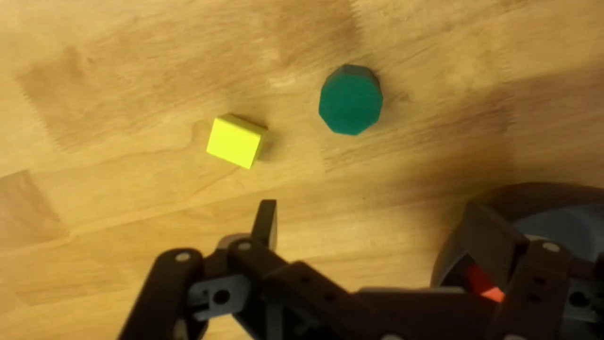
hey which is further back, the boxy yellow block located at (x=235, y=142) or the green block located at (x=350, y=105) boxy yellow block
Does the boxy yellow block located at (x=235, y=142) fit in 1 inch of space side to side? No
